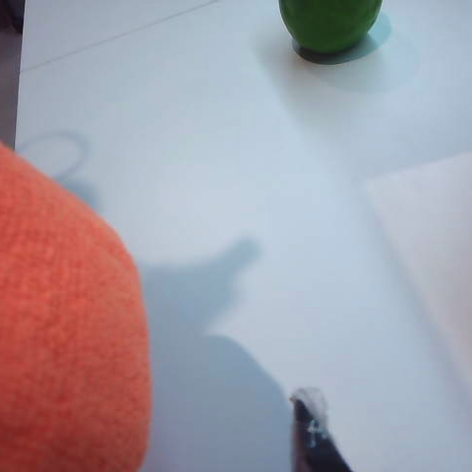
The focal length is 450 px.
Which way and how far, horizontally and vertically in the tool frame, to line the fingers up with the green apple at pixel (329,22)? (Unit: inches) It's 2.5in right and 1.7in up.
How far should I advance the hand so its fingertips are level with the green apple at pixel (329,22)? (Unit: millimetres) Something like 305mm.
